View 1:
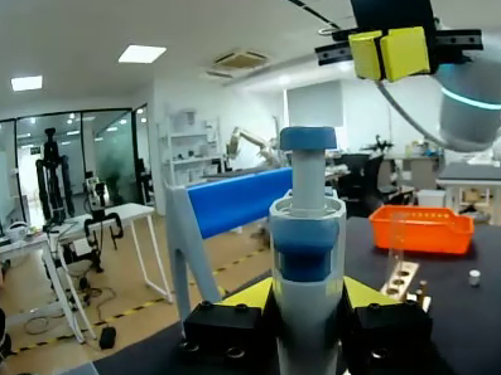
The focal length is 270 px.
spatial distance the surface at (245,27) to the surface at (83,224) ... 9.4 ft
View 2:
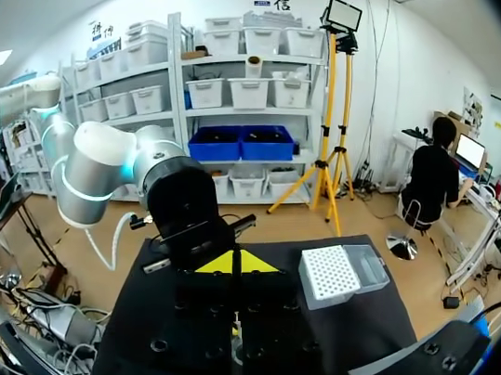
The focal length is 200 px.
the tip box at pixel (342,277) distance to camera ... 1.1 ft
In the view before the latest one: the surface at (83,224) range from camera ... 4.6 ft
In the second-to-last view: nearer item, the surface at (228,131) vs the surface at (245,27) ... the surface at (245,27)
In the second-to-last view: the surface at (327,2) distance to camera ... 7.6 ft
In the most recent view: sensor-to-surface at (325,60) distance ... 3.9 ft
